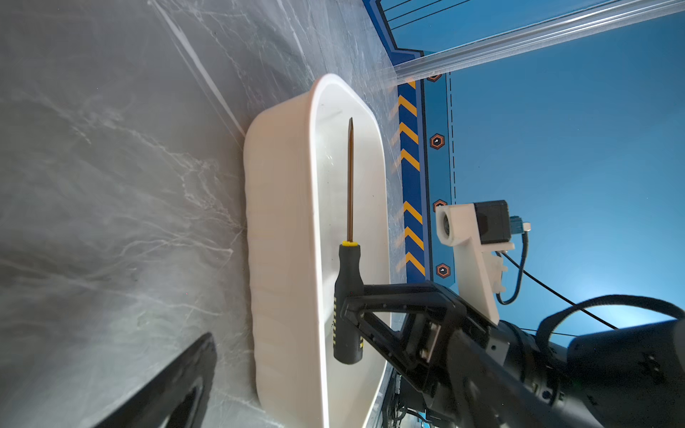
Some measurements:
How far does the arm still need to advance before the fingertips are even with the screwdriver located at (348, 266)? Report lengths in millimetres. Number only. 100
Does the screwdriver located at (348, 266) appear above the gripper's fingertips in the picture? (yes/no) yes
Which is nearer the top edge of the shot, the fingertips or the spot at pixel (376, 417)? the fingertips
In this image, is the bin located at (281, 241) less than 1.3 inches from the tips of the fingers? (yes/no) no
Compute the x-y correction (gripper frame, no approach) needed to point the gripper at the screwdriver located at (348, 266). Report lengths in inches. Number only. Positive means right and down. +0.5, +1.7
